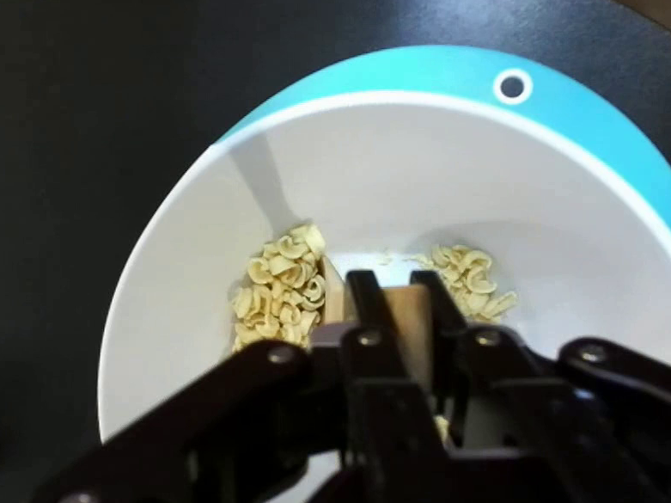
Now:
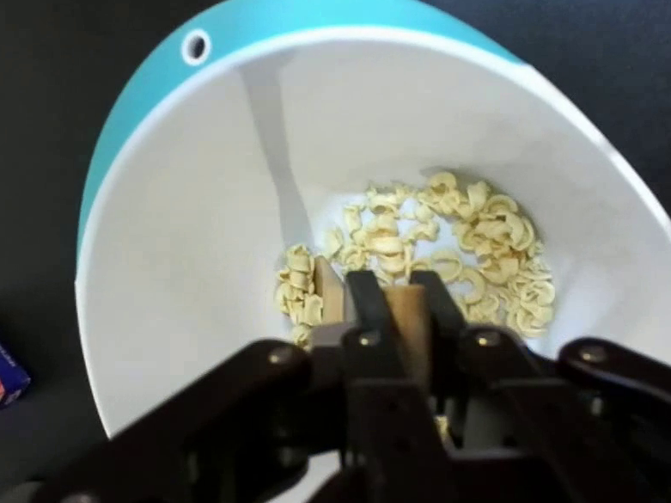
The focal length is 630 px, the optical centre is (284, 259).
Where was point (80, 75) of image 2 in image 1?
[68, 144]
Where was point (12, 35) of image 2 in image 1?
out of view
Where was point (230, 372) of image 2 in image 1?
on the gripper
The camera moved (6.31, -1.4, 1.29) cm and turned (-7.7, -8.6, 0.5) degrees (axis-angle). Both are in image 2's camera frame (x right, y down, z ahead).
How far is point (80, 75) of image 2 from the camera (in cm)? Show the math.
Same point in image 1: (68, 144)
Lens distortion: small
Corrected for the turn = (68, 144) rotated by (7.7, 8.6, -0.5) degrees = (163, 62)
Disparity in x = 163 - 80 = 83 px
Pixels from centre = 163 - 284 = -121 px
Depth = (focal length × move right - pixels from centre × move ahead) / disparity = (630 × 6.31 - (-121) × 1.29) / 83 = (3975.3 - (-156.09)) / 83 = 4131.39 / 83 = 49.8 cm
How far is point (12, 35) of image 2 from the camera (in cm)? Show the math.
Same point in image 1: out of view, so can't triangulate
Depth by eye ≈ 51.8 cm
